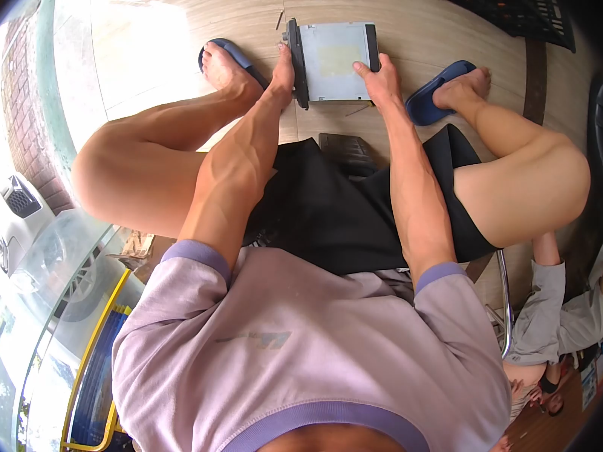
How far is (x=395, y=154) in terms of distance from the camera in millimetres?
338

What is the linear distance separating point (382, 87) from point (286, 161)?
0.218 meters

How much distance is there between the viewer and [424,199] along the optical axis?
0.295 m

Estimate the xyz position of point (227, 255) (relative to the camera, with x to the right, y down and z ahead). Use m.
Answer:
(-0.073, 0.029, 0.220)

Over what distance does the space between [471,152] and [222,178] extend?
0.461 m

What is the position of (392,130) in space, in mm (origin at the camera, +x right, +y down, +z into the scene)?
(155, -160, 343)

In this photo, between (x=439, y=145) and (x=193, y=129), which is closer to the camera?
(x=193, y=129)

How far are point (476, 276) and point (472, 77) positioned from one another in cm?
98.1

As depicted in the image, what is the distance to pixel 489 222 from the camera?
0.787 ft

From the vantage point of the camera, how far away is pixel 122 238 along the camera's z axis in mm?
903

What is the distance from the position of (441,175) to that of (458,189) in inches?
1.58

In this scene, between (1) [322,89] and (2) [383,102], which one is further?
(1) [322,89]

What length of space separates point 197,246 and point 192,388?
0.420 feet

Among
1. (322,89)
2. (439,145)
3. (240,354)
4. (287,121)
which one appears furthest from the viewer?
(287,121)

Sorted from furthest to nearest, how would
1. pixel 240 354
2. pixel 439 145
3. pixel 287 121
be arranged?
pixel 287 121 > pixel 439 145 > pixel 240 354

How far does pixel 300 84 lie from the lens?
0.422m

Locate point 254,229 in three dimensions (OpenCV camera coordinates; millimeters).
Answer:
(-69, 5, 339)

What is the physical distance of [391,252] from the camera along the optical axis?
32.6cm

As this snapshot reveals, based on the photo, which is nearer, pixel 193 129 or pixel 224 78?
pixel 193 129

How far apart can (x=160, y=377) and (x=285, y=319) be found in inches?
5.08

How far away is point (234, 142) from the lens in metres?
0.275

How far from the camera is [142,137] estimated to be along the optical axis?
23.5 cm

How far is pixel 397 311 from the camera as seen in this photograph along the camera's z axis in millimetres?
243
